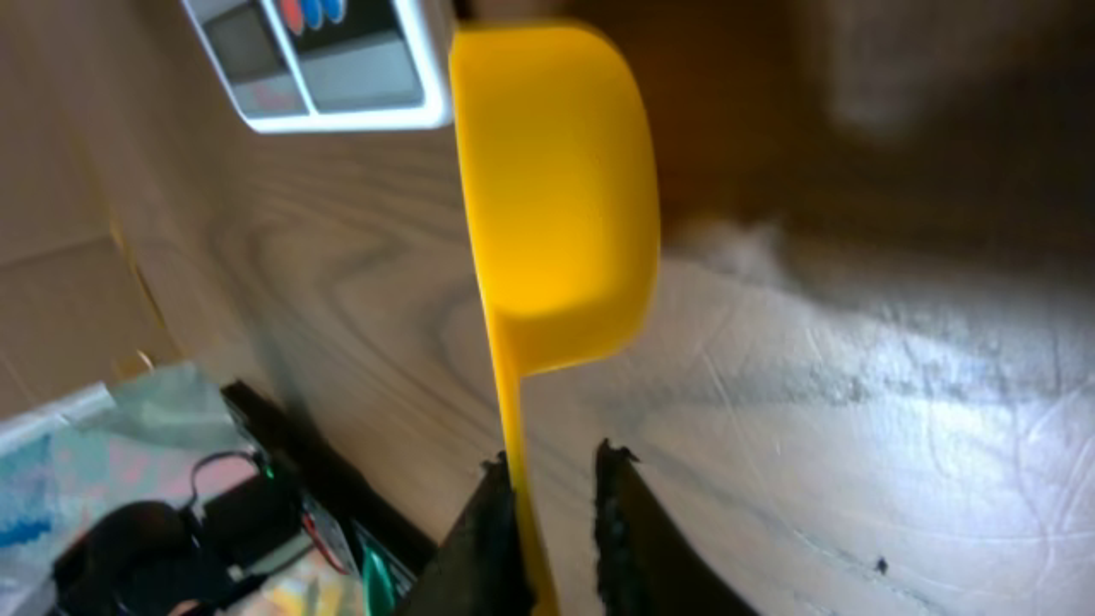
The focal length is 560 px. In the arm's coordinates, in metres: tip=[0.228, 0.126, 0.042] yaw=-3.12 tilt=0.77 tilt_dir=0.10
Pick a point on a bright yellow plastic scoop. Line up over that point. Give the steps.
Bright yellow plastic scoop: pixel (553, 130)
Where the gripper would land: (715, 370)
Error right in the image: about -0.016 m
Error up in the image: about 0.058 m
Image right, in the arm's axes = (cos(yaw), sin(yaw)) = (cos(-3.12), sin(-3.12)) = (-1.000, -0.022)
Image up, in the arm's axes = (-sin(yaw), cos(yaw)) = (0.022, -1.000)
Move = error right * image right + error up * image up = -0.016 * (-1.000, -0.022) + 0.058 * (0.022, -1.000) = (0.017, -0.058) m
Target = tip + move = (0.228, 0.126) + (0.017, -0.058) = (0.245, 0.068) m
Distance to move = sqrt(0.017^2 + (-0.058)^2) = 0.060 m
Lined up to begin with (within 0.02 m)? 0.060 >= 0.02, so no
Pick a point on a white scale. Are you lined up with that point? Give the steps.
White scale: pixel (332, 65)
Where the gripper would land: (715, 370)
Error right in the image: about -0.128 m
Error up in the image: about 0.061 m
Image right, in the arm's axes = (cos(yaw), sin(yaw)) = (cos(-3.12), sin(-3.12)) = (-1.000, -0.022)
Image up, in the arm's axes = (-sin(yaw), cos(yaw)) = (0.022, -1.000)
Move = error right * image right + error up * image up = -0.128 * (-1.000, -0.022) + 0.061 * (0.022, -1.000) = (0.129, -0.058) m
Target = tip + move = (0.228, 0.126) + (0.129, -0.058) = (0.357, 0.068) m
Distance to move = sqrt(0.129^2 + (-0.058)^2) = 0.141 m
Lined up (within 0.02 m)? 0.141 >= 0.02, so no
